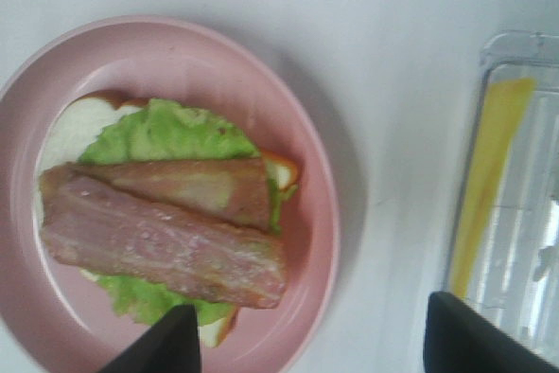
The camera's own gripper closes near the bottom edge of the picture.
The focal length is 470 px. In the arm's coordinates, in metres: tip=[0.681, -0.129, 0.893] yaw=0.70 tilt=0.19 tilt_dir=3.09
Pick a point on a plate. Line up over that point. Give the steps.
Plate: pixel (60, 316)
Where the gripper would land: (339, 231)
Gap right in the picture ~ -0.164 m
Gap up in the picture ~ -0.066 m
Picture right, in the arm's axes = (cos(yaw), sin(yaw)) = (cos(0.70), sin(0.70)) = (0.765, 0.644)
Picture up, in the arm's axes = (-sin(yaw), cos(yaw)) = (-0.644, 0.765)
Move = gap right * picture right + gap up * picture up = -0.164 * (0.765, 0.644) + (-0.066) * (-0.644, 0.765) = (-0.083, -0.156) m
Target = tip + move = (0.681, -0.129) + (-0.083, -0.156) = (0.598, -0.285) m
Distance to move = sqrt((-0.083)**2 + (-0.156)**2) = 0.177 m
Already lined up (within 0.02 m)? 0.177 >= 0.02, so no
